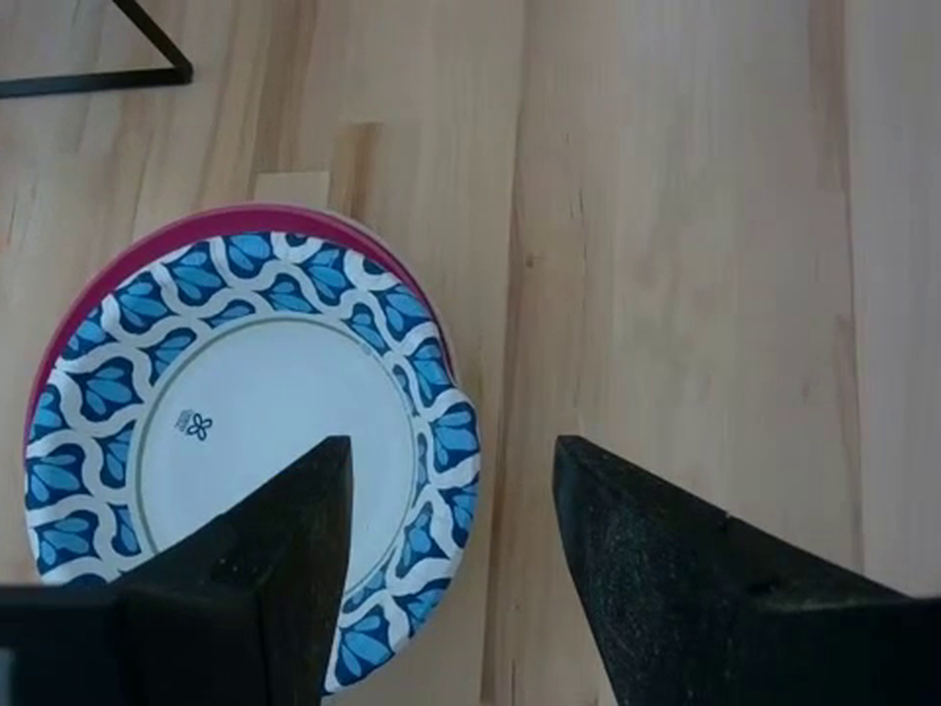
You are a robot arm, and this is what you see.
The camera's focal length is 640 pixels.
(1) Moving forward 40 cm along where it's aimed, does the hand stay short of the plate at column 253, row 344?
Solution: No
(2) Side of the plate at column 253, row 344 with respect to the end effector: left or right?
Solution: Left
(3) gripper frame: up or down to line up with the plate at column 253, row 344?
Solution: Down
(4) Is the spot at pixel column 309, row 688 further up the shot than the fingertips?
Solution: No
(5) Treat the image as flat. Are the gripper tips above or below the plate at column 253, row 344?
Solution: Below
